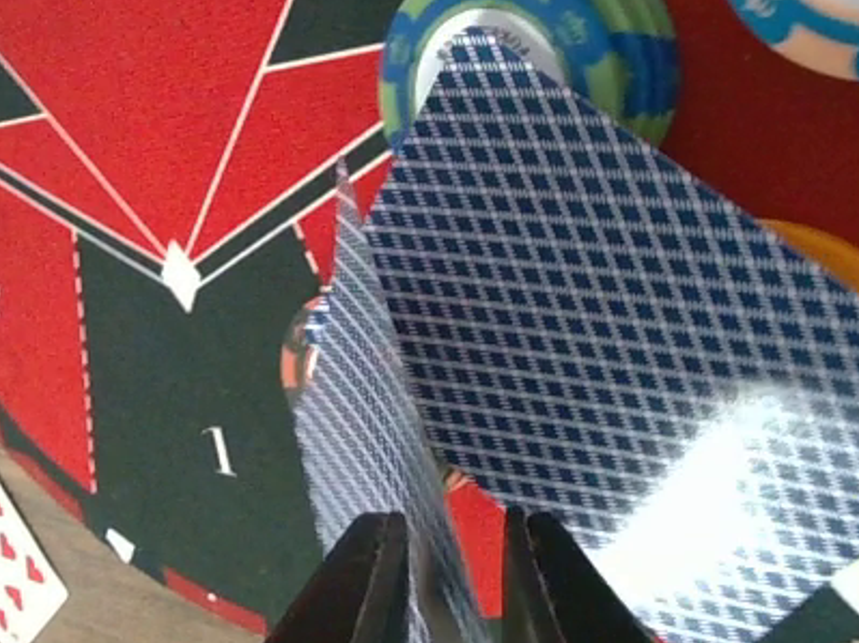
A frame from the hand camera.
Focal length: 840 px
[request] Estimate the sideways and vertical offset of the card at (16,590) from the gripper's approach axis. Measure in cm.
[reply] left by 16.9 cm, down by 18.4 cm
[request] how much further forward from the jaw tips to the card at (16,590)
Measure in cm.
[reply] about 16.6 cm
